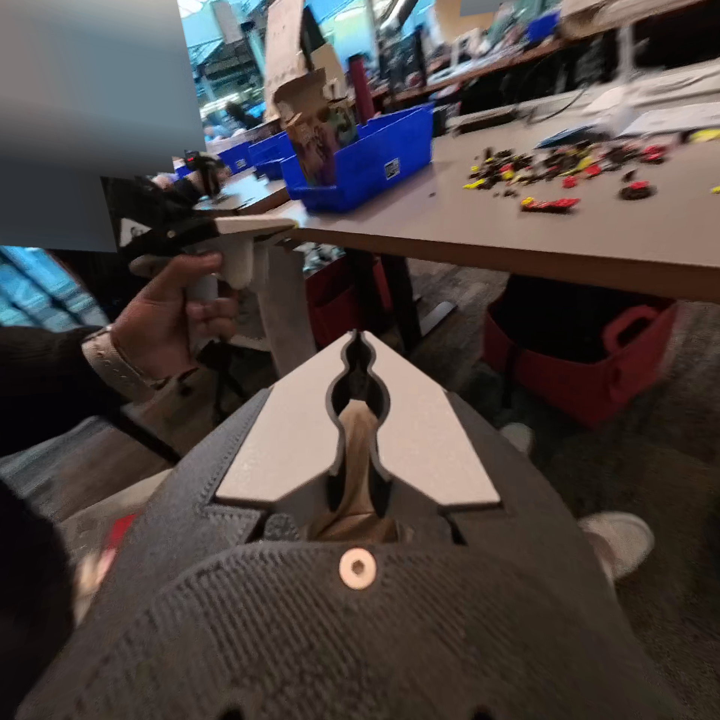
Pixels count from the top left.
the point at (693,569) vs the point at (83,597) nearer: point at (83,597)
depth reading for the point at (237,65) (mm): 4421
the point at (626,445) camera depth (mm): 804
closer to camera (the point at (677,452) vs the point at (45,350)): point at (45,350)
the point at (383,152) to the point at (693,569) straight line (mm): 1048
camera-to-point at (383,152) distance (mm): 602
